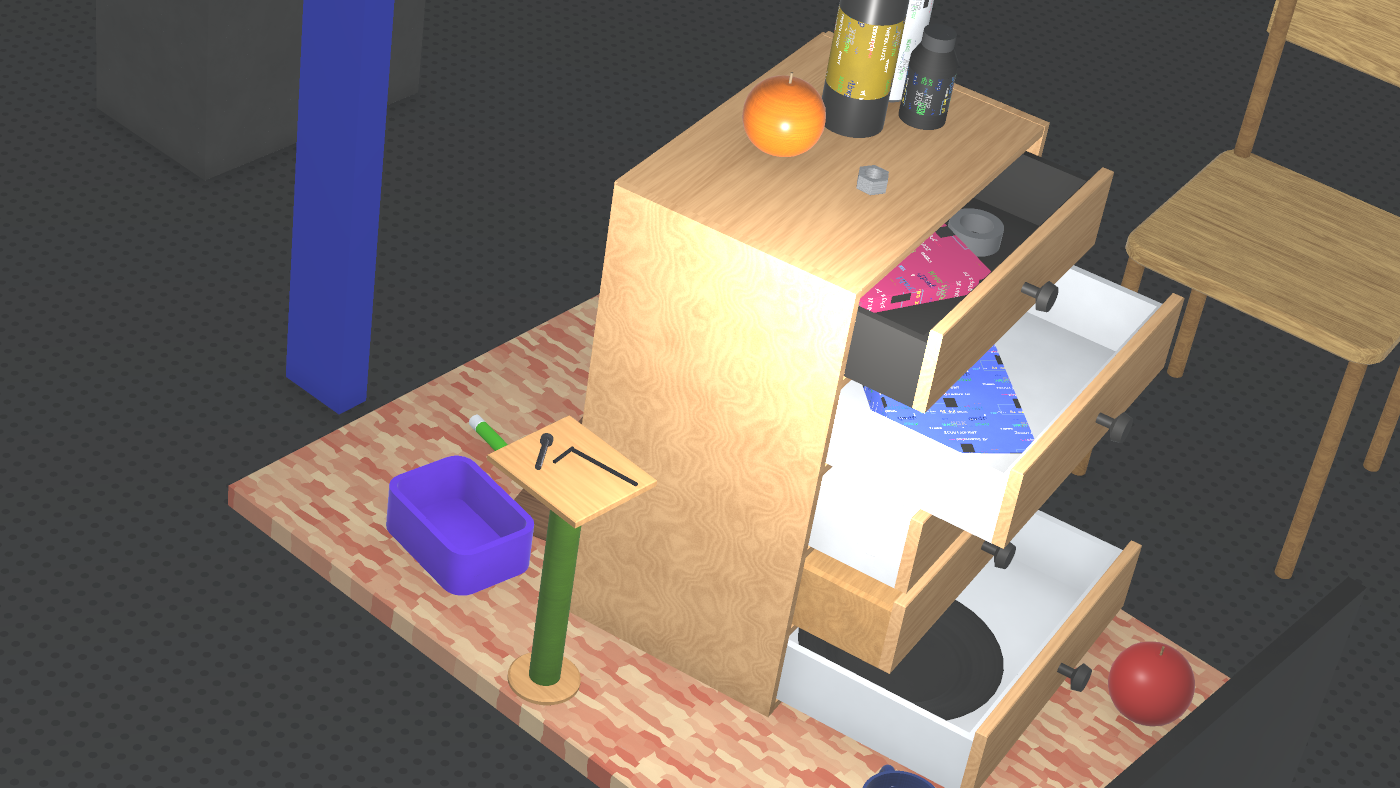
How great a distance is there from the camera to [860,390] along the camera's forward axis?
2.310 m

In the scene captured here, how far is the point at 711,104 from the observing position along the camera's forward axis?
508.0 cm

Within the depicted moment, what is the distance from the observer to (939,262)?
229.4 cm

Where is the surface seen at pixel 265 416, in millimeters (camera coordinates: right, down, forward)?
(-697, 36, 4102)

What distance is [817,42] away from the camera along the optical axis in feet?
7.977

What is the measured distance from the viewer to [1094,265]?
4796 millimetres

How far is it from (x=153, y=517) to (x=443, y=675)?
541 mm

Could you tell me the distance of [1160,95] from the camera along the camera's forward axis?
17.585 ft

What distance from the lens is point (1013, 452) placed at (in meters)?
2.218

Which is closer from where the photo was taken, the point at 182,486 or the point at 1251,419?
the point at 182,486

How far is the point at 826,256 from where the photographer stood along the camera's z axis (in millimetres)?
2137

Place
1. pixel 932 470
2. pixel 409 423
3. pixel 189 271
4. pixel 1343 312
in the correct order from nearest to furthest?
pixel 932 470 < pixel 409 423 < pixel 1343 312 < pixel 189 271

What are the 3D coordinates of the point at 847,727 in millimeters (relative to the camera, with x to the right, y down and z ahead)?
(136, 308, 2359)

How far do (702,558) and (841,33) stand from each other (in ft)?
1.608

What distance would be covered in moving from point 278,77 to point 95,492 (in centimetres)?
104.0

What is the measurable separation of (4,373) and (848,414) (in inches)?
89.94

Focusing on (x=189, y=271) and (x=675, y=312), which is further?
(x=189, y=271)
